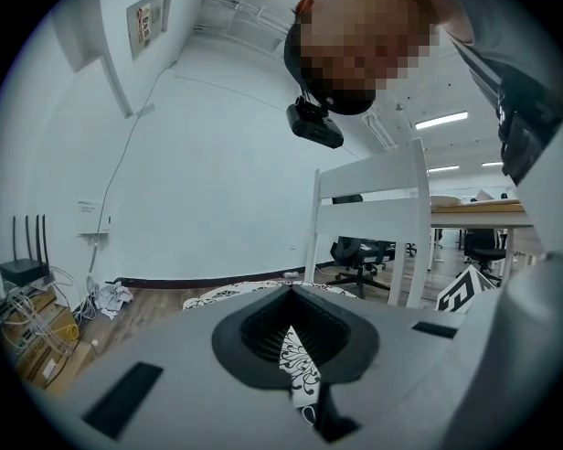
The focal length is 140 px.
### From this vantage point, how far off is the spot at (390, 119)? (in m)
Its depth is about 2.348 m.

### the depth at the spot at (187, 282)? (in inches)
40.1 in from the camera.

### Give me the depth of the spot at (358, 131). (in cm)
Estimated at 233.7 cm.

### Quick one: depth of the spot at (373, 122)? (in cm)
Approximately 188.5 cm.

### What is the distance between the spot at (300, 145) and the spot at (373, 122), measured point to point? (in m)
Roughly 1.754 m in a straight line.

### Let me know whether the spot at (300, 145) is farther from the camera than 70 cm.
yes

